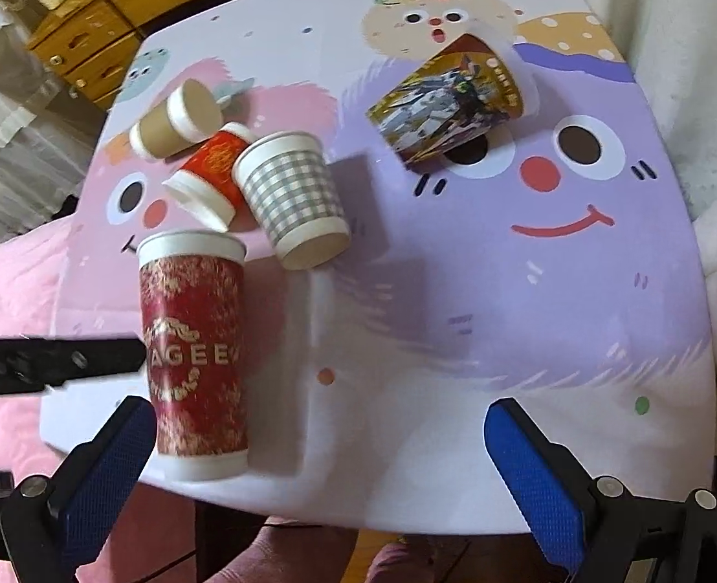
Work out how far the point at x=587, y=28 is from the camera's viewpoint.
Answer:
The point at x=587, y=28 sits about 38.9 cm away.
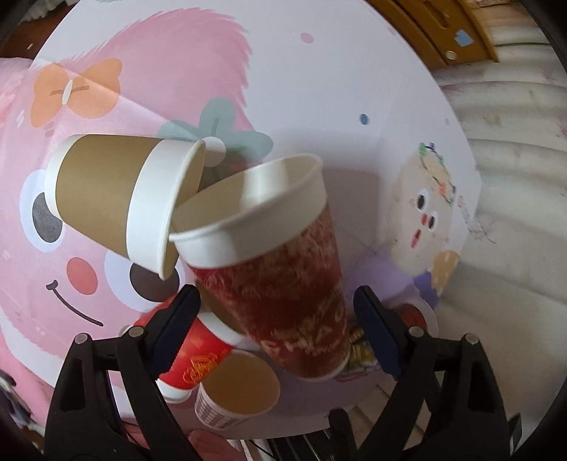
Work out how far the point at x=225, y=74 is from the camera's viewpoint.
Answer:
The point at x=225, y=74 sits about 14.1 cm away.
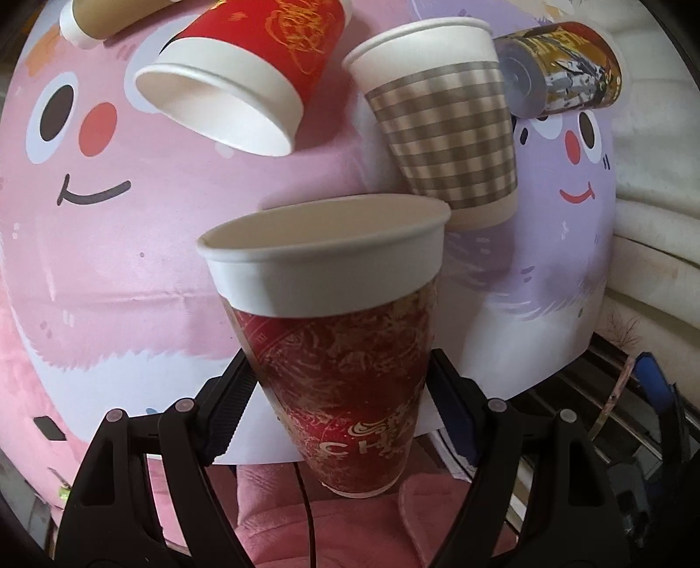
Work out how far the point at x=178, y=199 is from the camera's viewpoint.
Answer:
The point at x=178, y=199 sits about 15.0 cm away.
